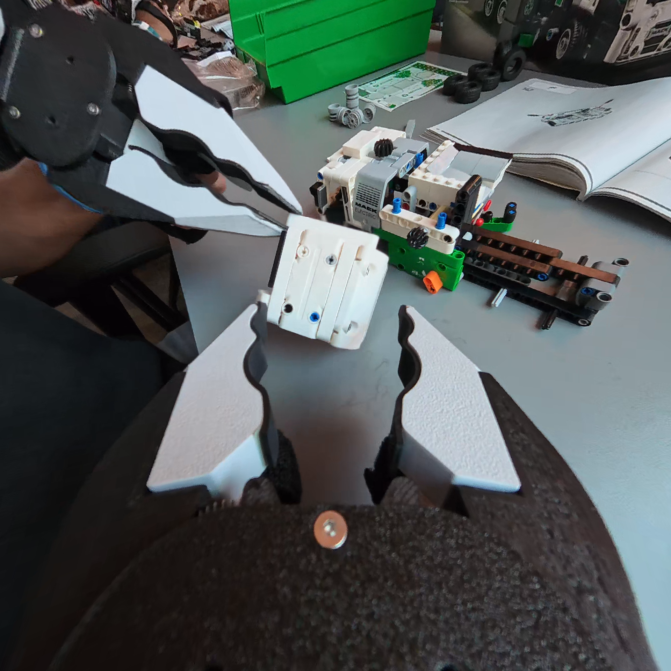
Checking: how far is the spot at pixel (372, 73) from my camera right now (millimeters)?
Answer:
470
From the viewpoint of this shot, is the spot at pixel (522, 525) under 20 mm away?
Answer:
no
Depth of the spot at pixel (80, 367) from the viewer (millimeters)?
Answer:
225
Let me know the depth of the spot at pixel (130, 276). Measure in millimeters.
Answer:
626
